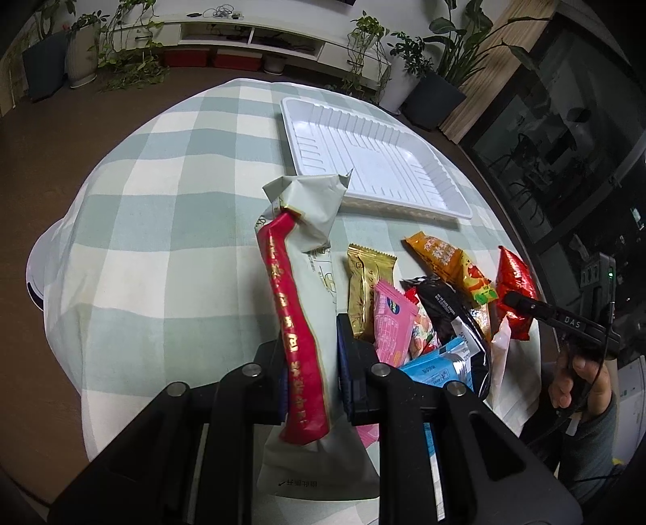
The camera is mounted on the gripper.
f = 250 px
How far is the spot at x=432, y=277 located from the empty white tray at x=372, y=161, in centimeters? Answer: 19.1
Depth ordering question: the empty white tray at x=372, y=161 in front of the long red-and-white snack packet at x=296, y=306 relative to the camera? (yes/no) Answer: no
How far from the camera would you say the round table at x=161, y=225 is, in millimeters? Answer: 176
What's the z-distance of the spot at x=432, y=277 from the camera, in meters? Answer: 0.251
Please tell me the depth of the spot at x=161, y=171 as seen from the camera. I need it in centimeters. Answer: 20.1
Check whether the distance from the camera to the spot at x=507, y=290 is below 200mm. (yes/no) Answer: no
